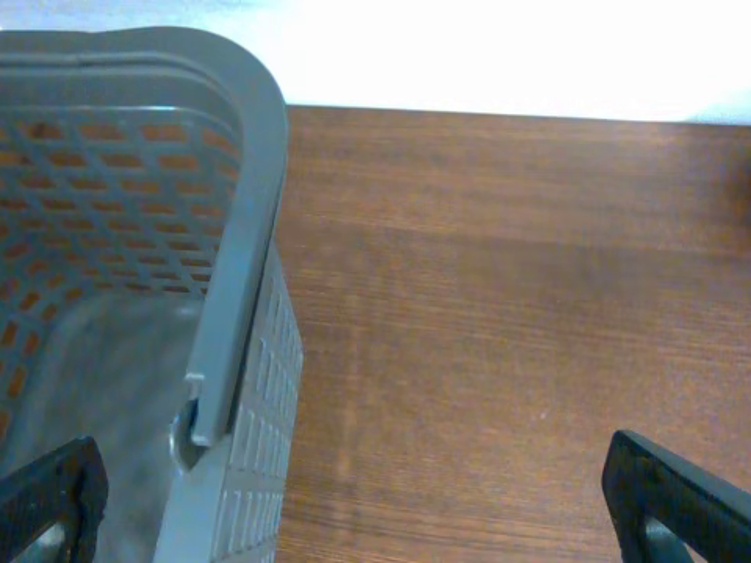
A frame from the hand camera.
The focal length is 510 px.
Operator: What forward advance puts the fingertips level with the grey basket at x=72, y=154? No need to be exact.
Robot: 261 mm
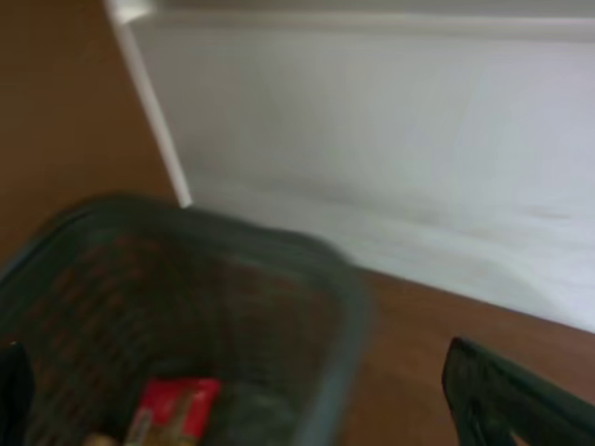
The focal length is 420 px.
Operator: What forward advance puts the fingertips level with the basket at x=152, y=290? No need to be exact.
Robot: 341 mm
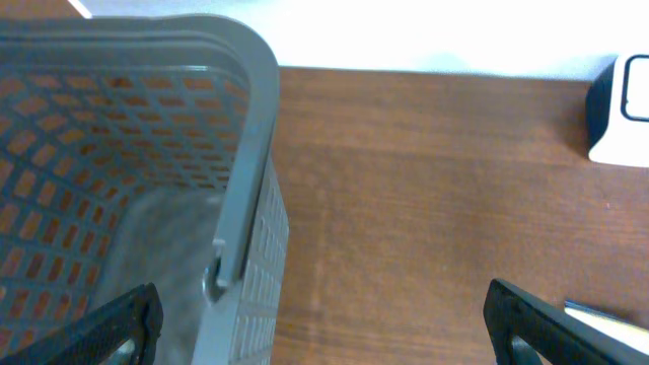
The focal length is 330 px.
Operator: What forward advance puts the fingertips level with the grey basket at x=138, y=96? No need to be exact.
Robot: 249 mm
